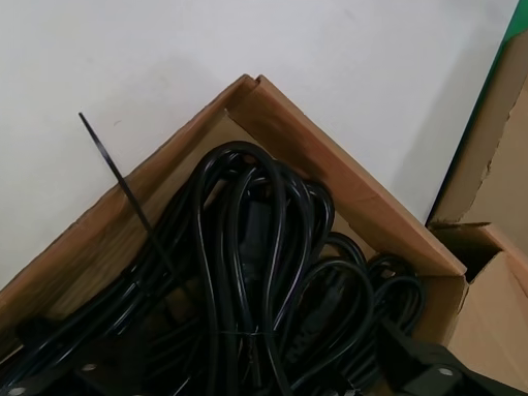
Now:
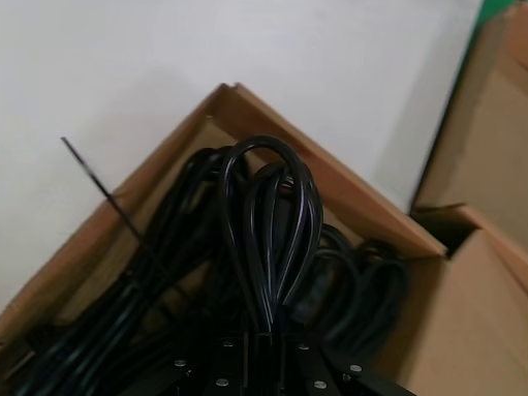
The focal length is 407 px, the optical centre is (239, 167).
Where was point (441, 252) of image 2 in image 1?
[460, 272]
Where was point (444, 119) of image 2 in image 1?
[468, 133]
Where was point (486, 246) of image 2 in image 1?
[506, 269]
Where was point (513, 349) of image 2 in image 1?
[524, 381]
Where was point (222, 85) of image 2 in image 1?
[245, 76]
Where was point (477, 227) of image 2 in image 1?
[499, 249]
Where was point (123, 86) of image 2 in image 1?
[138, 70]
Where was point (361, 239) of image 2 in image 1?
[374, 251]
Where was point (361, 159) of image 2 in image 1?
[379, 168]
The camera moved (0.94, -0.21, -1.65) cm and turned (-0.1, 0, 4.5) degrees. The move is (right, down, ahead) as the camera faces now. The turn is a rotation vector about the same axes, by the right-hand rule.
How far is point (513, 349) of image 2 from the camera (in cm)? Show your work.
In image 1: (524, 381)
Lens distortion: small
With the camera's turn undone = (524, 381) rotated by (0.1, 0, -4.5) degrees = (540, 357)
Disparity in x = 540 - 513 = 27 px
Pixels from centre = 540 - 239 = 301 px
Depth = (focal length · move right - pixels from centre · move ahead) / disparity = (407 · 0.94 - 301 · (-1.65)) / 27 = (382.58 - (-496.65)) / 27 = 879.23 / 27 = 32.6 cm
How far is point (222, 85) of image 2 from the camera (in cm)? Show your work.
In image 1: (245, 76)
Lens distortion: small
With the camera's turn undone = (245, 76) rotated by (0.1, 0, -4.5) degrees = (238, 75)
Disparity in x = 238 - 222 = 16 px
Pixels from centre = 238 - 239 = -1 px
Depth = (focal length · move right - pixels from centre · move ahead) / disparity = (407 · 0.94 - (-1) · (-1.65)) / 16 = (382.58 - 1.65) / 16 = 380.93 / 16 = 23.8 cm
